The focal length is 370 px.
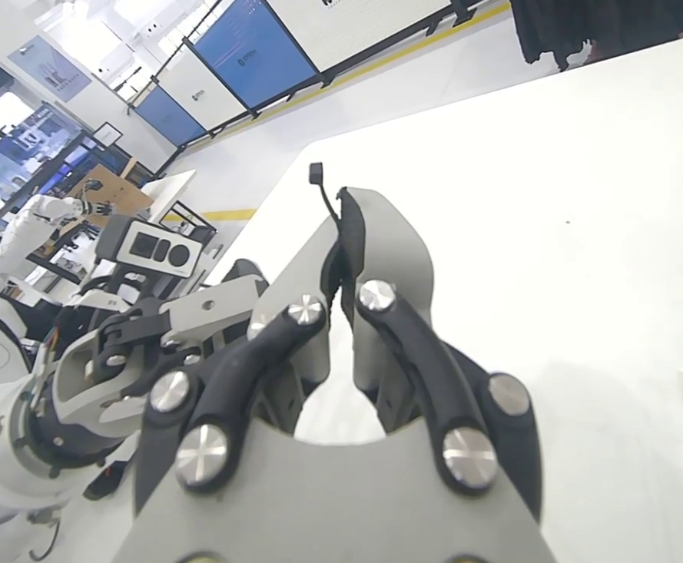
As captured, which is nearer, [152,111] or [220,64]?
[220,64]

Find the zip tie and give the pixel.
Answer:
(315, 173)

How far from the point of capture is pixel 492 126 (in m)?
0.391

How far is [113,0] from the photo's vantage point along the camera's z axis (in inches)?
151.66

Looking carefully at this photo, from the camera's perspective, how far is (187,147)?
460.6 cm

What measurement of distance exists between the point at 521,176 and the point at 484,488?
341 millimetres

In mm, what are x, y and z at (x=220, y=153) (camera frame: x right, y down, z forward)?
(-1229, -1350, 3453)

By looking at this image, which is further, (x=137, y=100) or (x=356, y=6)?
(x=137, y=100)

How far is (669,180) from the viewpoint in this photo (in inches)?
9.55

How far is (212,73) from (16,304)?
282.1 cm

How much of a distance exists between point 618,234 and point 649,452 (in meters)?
0.142

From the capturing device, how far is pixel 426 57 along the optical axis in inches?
77.42

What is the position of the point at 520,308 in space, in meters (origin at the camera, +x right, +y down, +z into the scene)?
(0.139, 0.017, 0.269)

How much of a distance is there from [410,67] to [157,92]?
336.4cm

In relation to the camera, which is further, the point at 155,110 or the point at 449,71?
the point at 155,110

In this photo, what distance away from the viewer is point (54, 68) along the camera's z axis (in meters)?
3.784

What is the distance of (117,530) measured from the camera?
159.5cm

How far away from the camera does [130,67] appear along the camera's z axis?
4.208 metres
